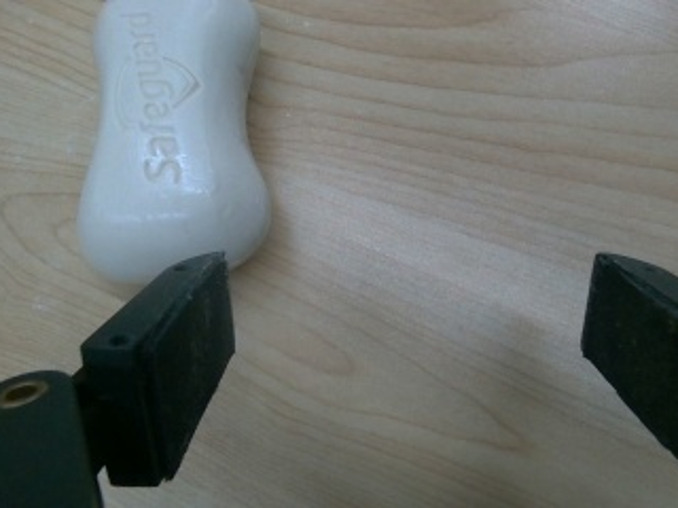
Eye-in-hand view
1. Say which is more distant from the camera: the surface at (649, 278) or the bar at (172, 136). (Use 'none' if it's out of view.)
bar at (172, 136)
